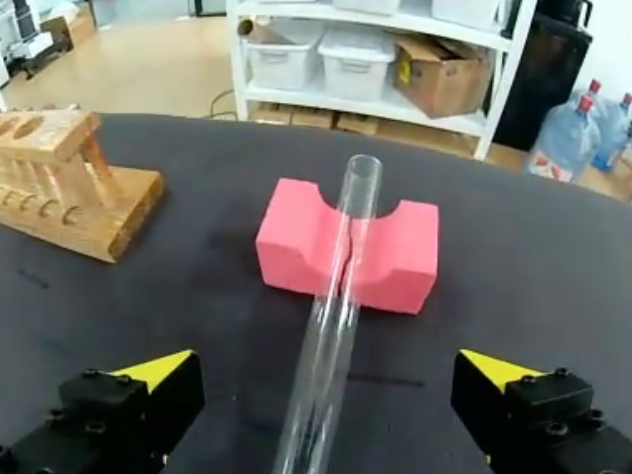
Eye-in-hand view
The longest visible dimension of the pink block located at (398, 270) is five centimetres.
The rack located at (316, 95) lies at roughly one hundred forty-five centimetres from the camera.
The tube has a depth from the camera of thirteen centimetres.
